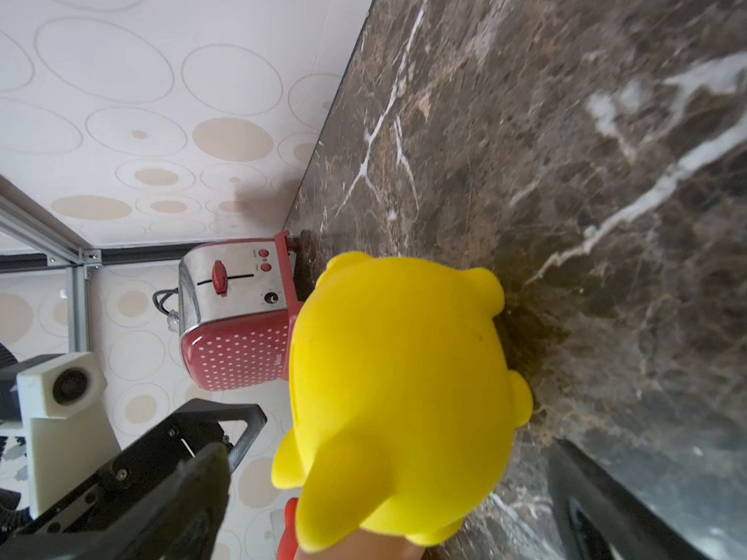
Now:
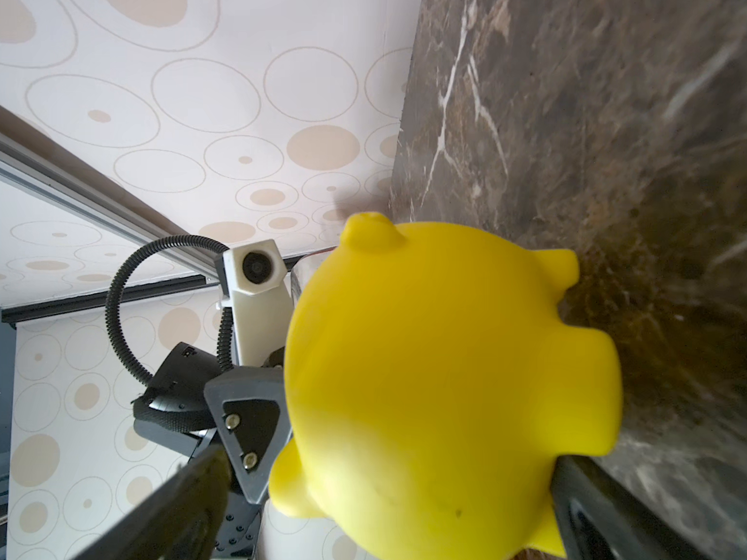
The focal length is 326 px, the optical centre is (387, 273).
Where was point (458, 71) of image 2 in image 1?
[385, 121]
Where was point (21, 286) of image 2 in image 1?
out of view
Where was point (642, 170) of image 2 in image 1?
[497, 230]
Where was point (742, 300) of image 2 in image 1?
[534, 303]
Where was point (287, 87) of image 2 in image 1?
[208, 76]
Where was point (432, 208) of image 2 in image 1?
[348, 219]
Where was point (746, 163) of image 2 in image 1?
[538, 237]
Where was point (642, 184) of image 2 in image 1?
[497, 237]
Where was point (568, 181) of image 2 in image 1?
[458, 225]
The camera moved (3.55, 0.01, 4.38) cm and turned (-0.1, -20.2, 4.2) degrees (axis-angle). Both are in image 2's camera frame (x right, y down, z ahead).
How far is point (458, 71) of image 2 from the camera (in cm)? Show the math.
Same point in image 1: (385, 121)
Lens distortion: small, but non-square pixels can throw off triangulation
Estimated depth ≈ 19.8 cm
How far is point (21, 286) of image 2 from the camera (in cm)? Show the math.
Same point in image 1: out of view, so can't triangulate
Estimated depth ≈ 69.4 cm
